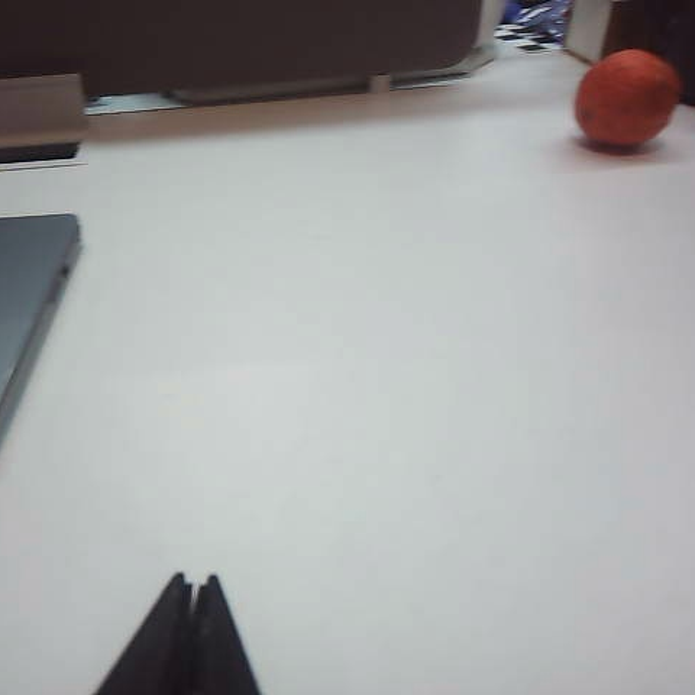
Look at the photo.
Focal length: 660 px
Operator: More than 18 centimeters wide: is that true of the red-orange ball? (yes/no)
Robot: No.
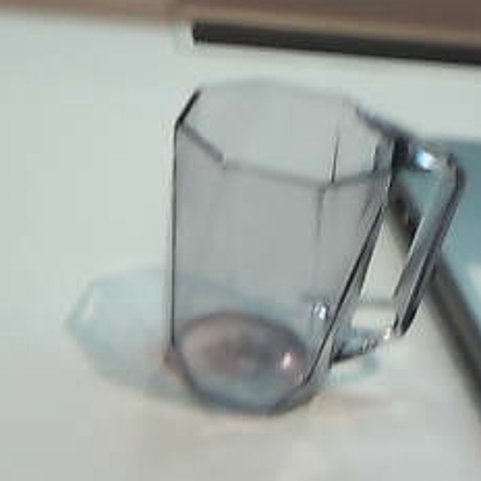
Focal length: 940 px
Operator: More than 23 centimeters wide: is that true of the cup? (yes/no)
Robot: No.
